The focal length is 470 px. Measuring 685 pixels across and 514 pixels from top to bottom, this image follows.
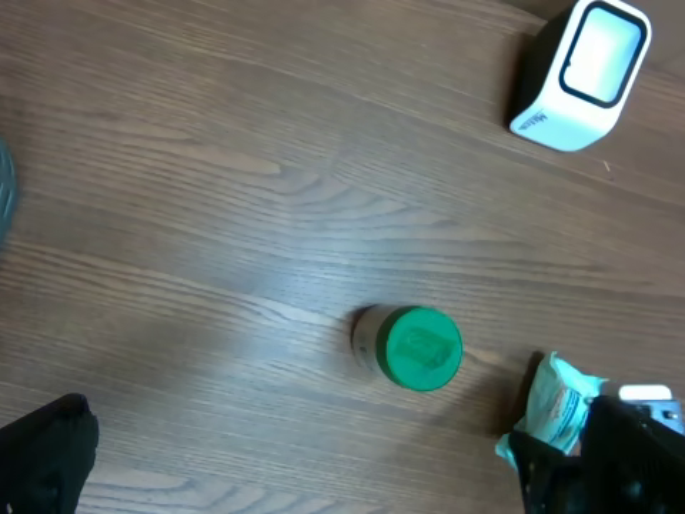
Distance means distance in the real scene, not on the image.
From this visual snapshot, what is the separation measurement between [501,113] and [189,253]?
13.91 inches

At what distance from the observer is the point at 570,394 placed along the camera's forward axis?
418mm

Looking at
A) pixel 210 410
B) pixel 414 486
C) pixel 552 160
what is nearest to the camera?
pixel 210 410

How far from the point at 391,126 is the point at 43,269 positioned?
1.112ft

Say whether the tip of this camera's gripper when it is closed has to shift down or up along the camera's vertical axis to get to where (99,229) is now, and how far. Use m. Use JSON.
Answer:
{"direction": "up", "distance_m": 0.057}

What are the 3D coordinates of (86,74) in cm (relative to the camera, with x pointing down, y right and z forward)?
(-15.6, -22.0, 38.6)

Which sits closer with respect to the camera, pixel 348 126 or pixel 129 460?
pixel 129 460

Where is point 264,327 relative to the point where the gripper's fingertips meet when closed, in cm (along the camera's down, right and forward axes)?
(2.9, -6.5, 31.8)

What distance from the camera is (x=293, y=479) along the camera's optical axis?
16.12 inches

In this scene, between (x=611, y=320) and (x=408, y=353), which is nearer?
(x=408, y=353)

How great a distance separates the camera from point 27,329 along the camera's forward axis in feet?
1.179

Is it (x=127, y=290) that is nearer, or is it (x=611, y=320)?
(x=127, y=290)

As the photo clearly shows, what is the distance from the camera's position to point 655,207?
55.1cm

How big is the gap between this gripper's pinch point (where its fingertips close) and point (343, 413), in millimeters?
349

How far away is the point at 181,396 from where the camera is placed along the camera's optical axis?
389mm

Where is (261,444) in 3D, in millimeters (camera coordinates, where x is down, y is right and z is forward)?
(165, -71, 404)

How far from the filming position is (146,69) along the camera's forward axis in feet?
1.315

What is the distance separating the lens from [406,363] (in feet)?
1.184

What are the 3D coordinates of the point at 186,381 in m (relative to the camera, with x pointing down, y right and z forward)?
(0.107, -0.134, 0.390)

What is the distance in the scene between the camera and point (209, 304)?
401 mm

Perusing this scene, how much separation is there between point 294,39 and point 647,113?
0.423 metres

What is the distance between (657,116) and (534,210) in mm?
214

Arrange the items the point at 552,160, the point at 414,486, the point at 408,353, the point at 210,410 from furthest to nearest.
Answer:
1. the point at 552,160
2. the point at 414,486
3. the point at 210,410
4. the point at 408,353

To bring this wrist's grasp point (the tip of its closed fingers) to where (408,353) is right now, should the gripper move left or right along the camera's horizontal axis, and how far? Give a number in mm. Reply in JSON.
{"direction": "right", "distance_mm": 56}

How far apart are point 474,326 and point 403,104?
0.234 meters

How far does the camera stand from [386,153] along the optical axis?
0.460 meters

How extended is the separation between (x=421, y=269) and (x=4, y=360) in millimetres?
369
